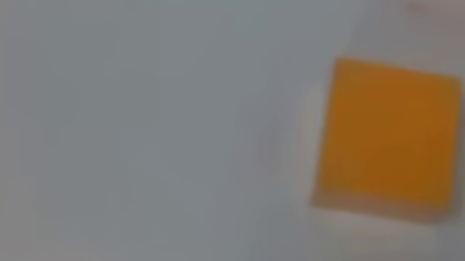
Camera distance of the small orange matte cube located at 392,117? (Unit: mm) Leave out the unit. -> 328
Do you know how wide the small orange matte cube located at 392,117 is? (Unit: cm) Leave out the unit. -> 3.9
